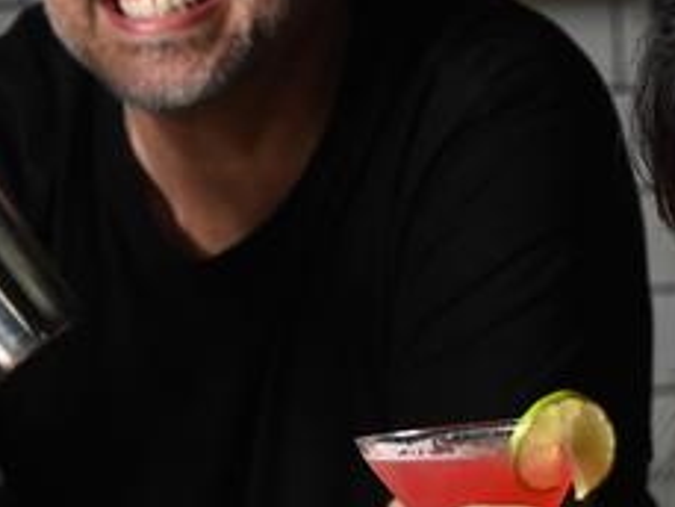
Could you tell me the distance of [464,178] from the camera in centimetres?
271

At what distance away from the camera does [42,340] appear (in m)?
2.32

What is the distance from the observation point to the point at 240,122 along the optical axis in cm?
279

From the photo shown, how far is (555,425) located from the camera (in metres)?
1.67

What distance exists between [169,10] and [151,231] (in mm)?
215

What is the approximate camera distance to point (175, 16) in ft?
8.81

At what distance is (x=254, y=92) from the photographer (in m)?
2.78

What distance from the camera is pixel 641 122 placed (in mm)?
1958

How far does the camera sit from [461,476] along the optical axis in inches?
67.2

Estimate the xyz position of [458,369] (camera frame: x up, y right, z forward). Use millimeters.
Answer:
(-92, 95, 2648)

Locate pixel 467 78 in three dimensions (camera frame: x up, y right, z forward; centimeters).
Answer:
(14, 11, 276)

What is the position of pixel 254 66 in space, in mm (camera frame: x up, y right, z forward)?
(152, -67, 2730)

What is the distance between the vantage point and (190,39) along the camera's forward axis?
2696mm

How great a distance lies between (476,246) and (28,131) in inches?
17.2

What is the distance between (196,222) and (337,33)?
20 centimetres
